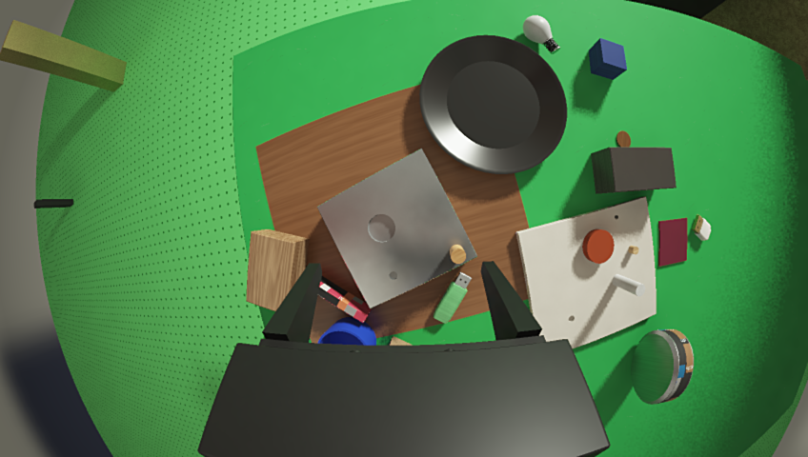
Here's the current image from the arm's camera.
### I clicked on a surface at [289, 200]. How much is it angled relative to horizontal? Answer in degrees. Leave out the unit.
0

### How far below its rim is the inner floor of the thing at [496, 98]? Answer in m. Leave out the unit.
0.012

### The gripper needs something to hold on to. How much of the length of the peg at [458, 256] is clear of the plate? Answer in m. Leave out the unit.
0.025

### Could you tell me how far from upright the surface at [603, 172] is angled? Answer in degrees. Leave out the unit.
0

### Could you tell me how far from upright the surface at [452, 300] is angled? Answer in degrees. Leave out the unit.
90

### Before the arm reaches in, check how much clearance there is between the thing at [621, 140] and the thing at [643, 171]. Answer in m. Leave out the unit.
0.004

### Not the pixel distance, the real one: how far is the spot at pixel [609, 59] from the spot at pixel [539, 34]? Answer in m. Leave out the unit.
0.078

